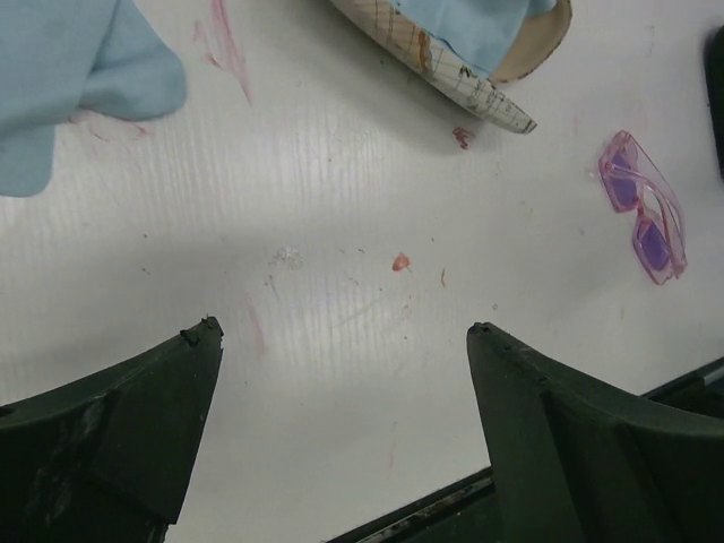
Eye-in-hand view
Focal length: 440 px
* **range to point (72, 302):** 7 in.
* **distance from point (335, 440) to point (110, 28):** 9 in.
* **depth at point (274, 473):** 9 in.
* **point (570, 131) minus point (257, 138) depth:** 4 in.
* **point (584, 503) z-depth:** 3 in.
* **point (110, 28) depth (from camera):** 7 in.
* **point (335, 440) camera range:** 10 in.
